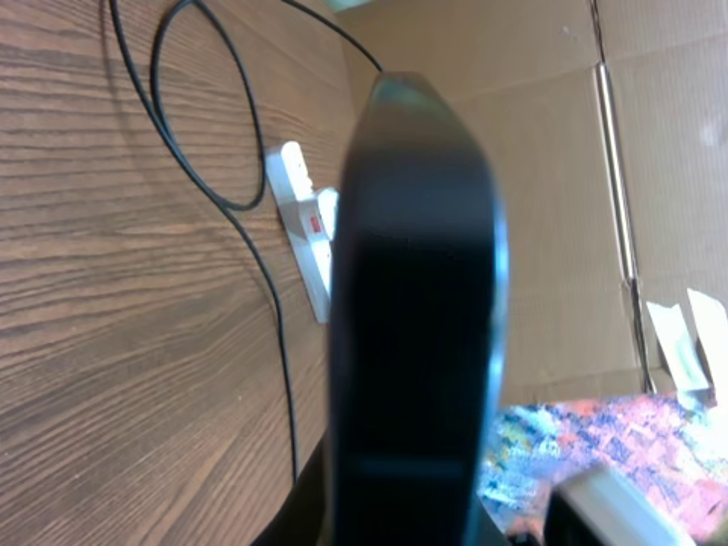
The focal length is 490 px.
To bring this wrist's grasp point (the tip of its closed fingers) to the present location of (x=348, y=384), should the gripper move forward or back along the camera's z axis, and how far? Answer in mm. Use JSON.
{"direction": "back", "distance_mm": 46}

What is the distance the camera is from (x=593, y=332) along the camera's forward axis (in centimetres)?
93.0

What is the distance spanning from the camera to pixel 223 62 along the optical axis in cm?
46.1

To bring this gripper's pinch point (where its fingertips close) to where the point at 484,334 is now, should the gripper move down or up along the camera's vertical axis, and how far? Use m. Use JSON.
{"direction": "up", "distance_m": 0.028}

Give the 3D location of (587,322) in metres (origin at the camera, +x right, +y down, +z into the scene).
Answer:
(0.423, 0.093, 0.929)

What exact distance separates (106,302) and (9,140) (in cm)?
9.4

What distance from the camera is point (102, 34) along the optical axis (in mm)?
310

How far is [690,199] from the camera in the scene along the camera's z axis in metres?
0.861

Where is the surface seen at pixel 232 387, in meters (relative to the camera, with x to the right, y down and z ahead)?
(-0.102, 0.089, 0.382)

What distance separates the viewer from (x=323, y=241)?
55.4 centimetres

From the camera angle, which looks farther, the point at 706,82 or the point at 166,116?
the point at 706,82

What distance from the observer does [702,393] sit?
910 mm

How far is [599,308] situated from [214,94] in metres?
0.785

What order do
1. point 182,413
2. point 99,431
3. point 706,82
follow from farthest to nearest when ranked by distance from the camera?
point 706,82 > point 182,413 > point 99,431

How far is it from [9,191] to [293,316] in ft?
1.018

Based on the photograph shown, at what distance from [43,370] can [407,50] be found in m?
0.855

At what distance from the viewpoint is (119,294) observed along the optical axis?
11.24 inches

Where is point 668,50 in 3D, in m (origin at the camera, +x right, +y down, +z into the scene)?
(0.516, -0.377, 0.828)

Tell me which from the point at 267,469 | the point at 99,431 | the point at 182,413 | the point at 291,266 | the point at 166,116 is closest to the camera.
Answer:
the point at 99,431

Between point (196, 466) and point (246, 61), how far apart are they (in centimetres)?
39.5

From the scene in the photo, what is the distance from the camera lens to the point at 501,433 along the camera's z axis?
998mm

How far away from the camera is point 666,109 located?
844 millimetres

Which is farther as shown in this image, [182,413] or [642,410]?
[642,410]

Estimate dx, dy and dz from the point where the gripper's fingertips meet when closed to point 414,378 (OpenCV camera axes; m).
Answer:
(0.006, -0.023, -0.047)

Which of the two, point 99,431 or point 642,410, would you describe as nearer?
point 99,431

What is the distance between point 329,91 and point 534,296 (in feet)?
1.737

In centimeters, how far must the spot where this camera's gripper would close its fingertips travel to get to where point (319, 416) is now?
45.5
